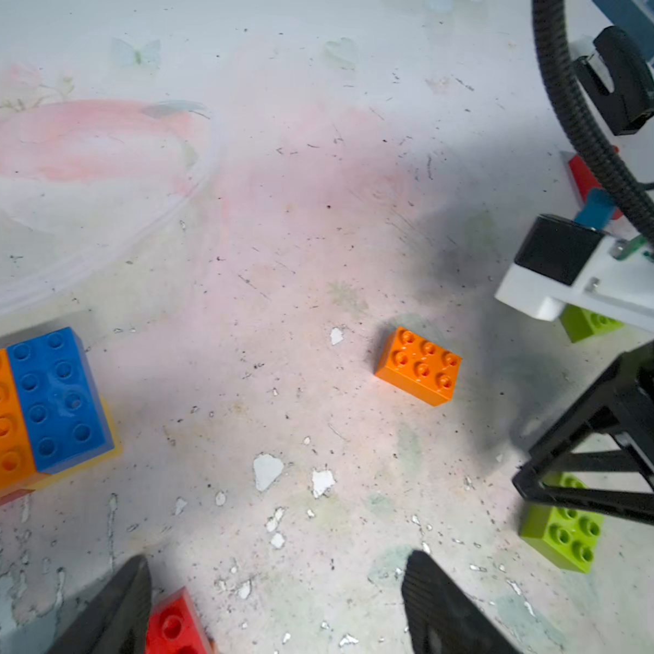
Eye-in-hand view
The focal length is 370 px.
- On the horizontal interval spanning the centers of the orange brick at 418,366 and the green-orange-blue block at 66,423, which end, left or right, is the orange brick at 418,366 at?
- right
- If a finger tracing straight across the picture must touch the green-orange-blue block at 66,423 before the orange brick at 418,366, does it start from the right or left?
- left
